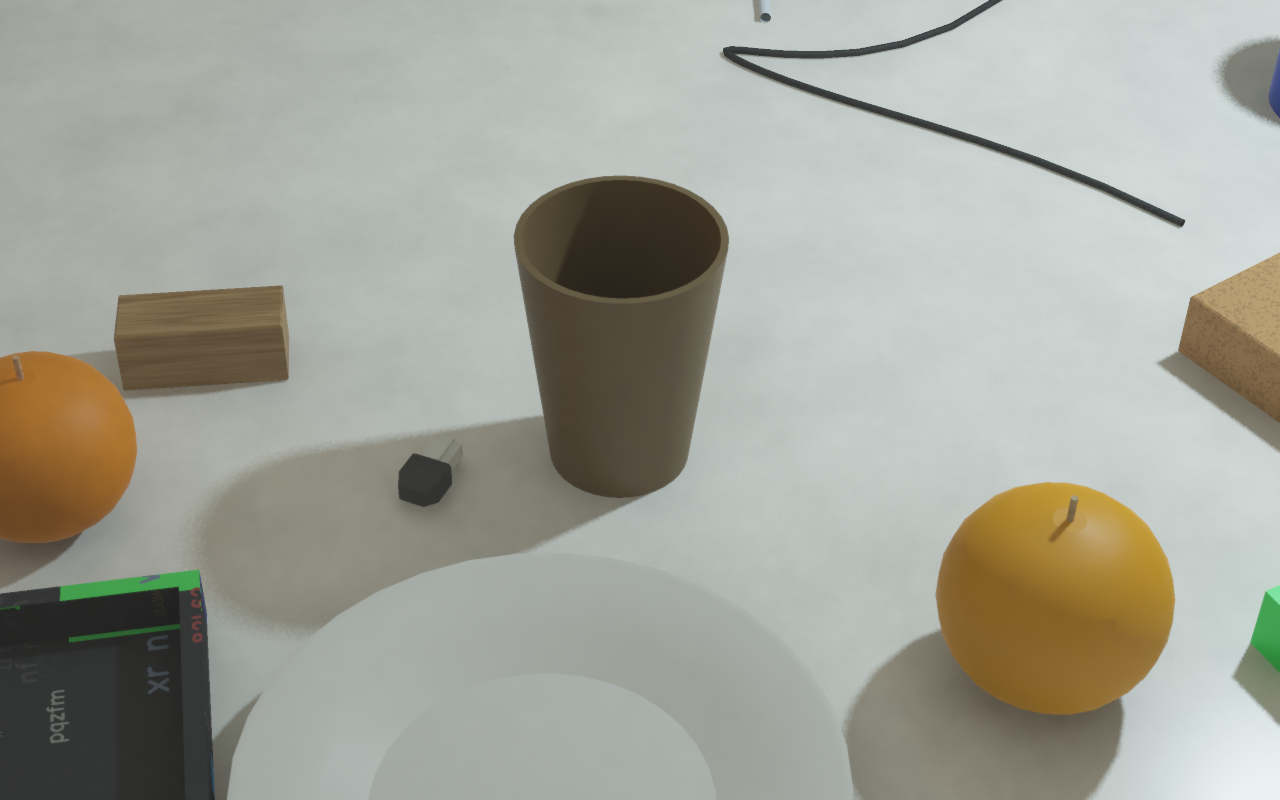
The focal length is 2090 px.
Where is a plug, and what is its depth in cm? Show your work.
Position in the image: (429, 472)
Edge pixels: (411, 456), (450, 485)
Apparent span = sqrt((450 - 411)^2 + (485 - 456)^2) = 49 px
Actual span: about 2.0 cm
Distance from the camera = focal length * actual span / apparent span = 2090 * 2.0 / 49 = 85.3 cm
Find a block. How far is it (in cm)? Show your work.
Position in the image: (202, 337)
Edge pixels: (114, 343), (288, 332)
Apparent span = sqrt((288 - 114)^2 + (343 - 332)^2) = 174 px
Actual span: about 7.0 cm
Distance from the camera = focal length * actual span / apparent span = 2090 * 7.0 / 174 = 84.1 cm
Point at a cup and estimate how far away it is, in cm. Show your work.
Position in the image: (616, 347)
Edge pixels: (574, 485), (633, 176)
Apparent span = sqrt((633 - 574)^2 + (485 - 176)^2) = 315 px
Actual span: about 12.4 cm
Distance from the camera = focal length * actual span / apparent span = 2090 * 12.4 / 315 = 82.3 cm
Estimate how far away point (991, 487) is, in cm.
83.7
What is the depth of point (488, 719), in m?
0.737
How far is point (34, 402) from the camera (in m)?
0.767
